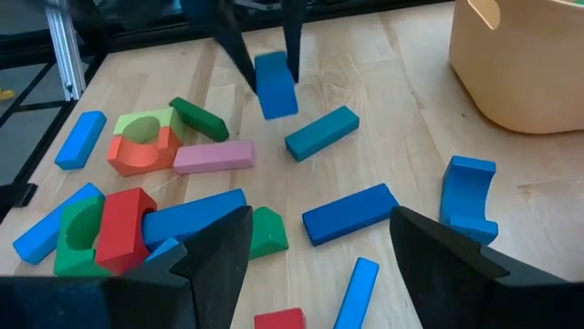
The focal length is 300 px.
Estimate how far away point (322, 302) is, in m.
0.20
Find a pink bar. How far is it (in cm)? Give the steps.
Location: (213, 156)
Opposite edges: (174, 161), (253, 152)
Size in the image = √((253 - 174)² + (161 - 152)²) = 80 px
Physical size ≈ 7.7 cm
Distance = focal length × physical size / size in the image = 300 × 7.7 / 80 = 28.9 cm
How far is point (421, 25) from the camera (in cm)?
39.2
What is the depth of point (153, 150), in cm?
29.8
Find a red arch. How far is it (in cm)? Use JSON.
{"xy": [137, 156], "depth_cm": 29.4}
